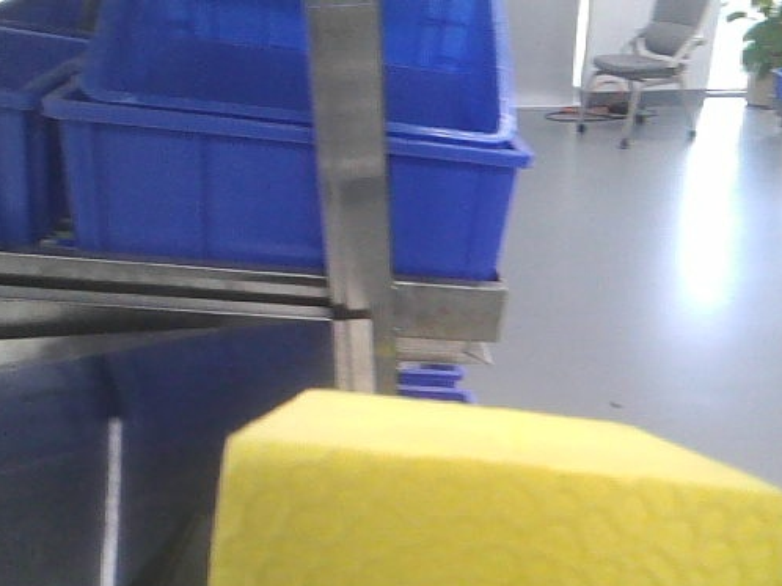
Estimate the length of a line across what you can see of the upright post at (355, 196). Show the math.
Actual span ~ 6.4 cm
Endpoints: (320, 198), (389, 195)
Span in the image = sqrt((389 - 320)**2 + (198 - 195)**2) = 69 px
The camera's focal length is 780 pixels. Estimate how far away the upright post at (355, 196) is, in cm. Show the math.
Depth = focal length * actual span / span in the image = 780 * 6.4 / 69 = 72.3 cm
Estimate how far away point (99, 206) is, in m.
0.759
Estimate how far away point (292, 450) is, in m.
0.075
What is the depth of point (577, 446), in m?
0.089
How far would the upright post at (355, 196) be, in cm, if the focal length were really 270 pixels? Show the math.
Depth = focal length * actual span / span in the image = 270 * 6.4 / 69 = 25.0 cm
